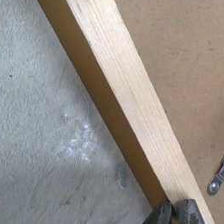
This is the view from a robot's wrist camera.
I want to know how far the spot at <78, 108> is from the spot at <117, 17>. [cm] around 3.7 cm
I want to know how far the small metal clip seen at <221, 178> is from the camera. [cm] around 16.9 cm
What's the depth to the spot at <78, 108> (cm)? around 14.0 cm
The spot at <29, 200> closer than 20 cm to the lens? yes
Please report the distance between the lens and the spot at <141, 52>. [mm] around 143 mm
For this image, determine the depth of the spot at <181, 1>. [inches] around 5.9 in
